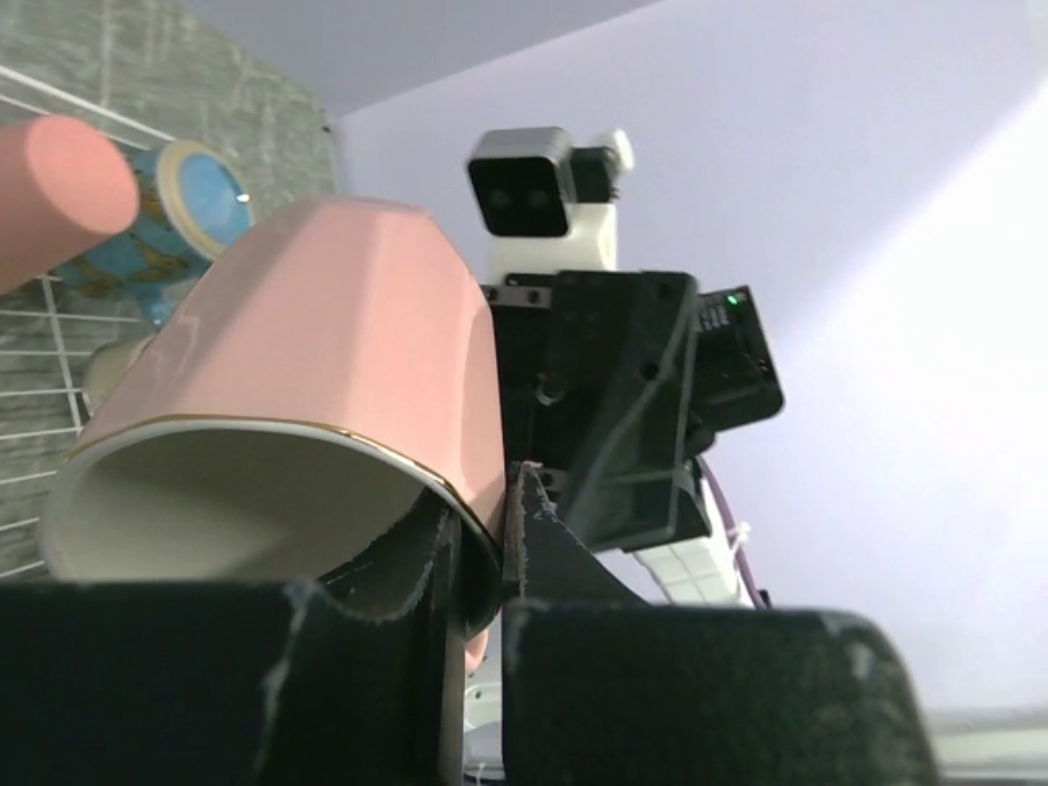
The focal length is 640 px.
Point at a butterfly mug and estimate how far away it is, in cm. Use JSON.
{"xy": [194, 212], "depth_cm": 41.1}
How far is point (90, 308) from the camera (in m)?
0.503
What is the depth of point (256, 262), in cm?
13.2
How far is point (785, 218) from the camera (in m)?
0.808
